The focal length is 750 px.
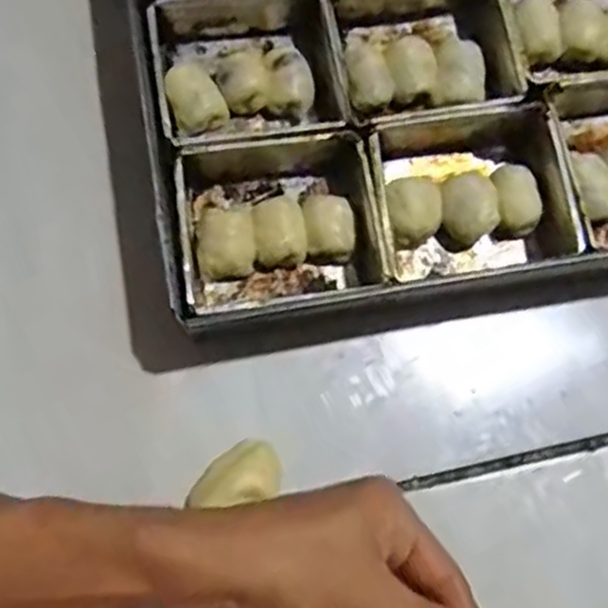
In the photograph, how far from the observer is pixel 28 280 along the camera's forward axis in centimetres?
67.3

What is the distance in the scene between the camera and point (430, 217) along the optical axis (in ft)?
1.448

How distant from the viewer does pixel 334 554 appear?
31.7 cm

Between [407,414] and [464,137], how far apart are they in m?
0.350

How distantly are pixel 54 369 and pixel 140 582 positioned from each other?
451 millimetres

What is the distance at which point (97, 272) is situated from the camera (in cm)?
68.9

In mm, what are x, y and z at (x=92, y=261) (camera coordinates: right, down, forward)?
(-196, -40, 682)

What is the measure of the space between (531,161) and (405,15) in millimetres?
128

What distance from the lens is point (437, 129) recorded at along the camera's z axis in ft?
1.463

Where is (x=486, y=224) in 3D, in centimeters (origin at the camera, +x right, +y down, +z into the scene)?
(10.5, -4.7, 44.0)

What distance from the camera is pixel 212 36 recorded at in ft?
1.575

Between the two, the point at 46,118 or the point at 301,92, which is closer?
the point at 301,92

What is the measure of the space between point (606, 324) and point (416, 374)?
18.5 cm

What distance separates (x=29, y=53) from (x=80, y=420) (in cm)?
36.6

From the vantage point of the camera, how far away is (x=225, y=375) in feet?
2.494

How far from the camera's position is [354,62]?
0.458 m

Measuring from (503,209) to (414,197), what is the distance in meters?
0.052

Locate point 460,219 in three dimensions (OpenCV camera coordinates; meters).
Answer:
(0.090, -0.051, 0.441)

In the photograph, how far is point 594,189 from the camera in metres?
0.448
